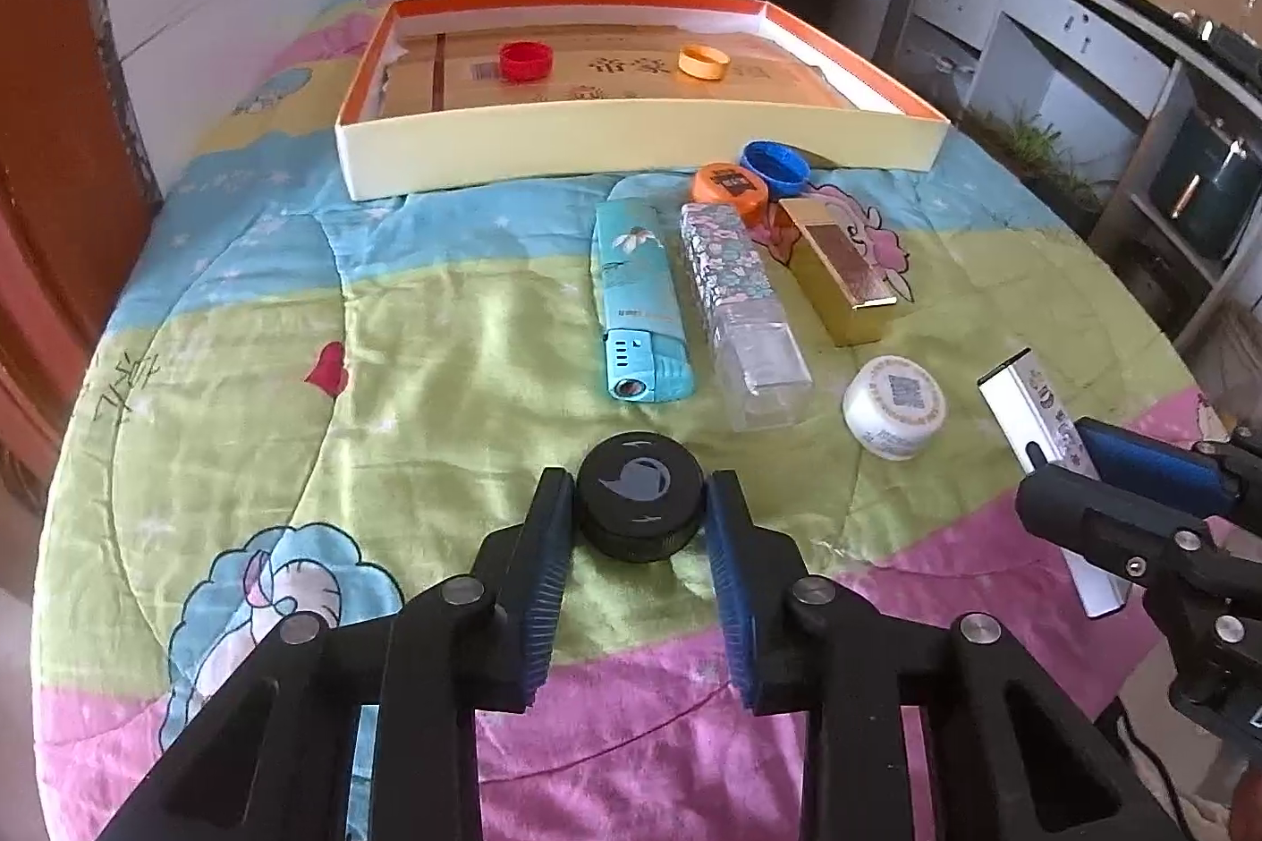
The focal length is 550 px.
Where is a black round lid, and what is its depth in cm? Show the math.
Location: (641, 505)
Opposite edges: (637, 563), (644, 432)
Size in pixels = sqrt((644 - 637)**2 + (563 - 432)**2) = 131 px
Physical size ~ 3.0 cm
Depth = focal length * physical size / size in pixels = 550 * 3.0 / 131 = 12.6 cm
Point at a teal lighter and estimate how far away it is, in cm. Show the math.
Location: (639, 302)
Opposite edges: (597, 304), (678, 294)
Size in pixels = sqrt((678 - 597)**2 + (304 - 294)**2) = 82 px
Physical size ~ 2.4 cm
Depth = focal length * physical size / size in pixels = 550 * 2.4 / 82 = 16.1 cm
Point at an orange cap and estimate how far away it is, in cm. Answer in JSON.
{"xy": [731, 191], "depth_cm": 20.5}
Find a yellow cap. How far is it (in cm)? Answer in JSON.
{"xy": [704, 63], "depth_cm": 29.3}
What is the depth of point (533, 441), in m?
0.14
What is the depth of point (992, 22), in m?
1.03
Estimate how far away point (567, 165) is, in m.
0.21
